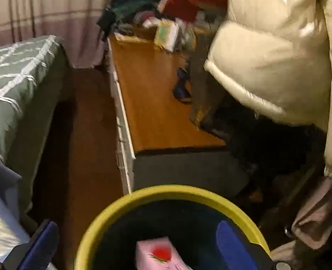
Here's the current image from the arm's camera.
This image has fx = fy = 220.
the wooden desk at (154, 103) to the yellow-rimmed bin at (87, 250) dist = 23.8 inches
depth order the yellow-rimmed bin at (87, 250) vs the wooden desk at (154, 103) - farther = the wooden desk
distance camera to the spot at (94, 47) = 96.9 inches
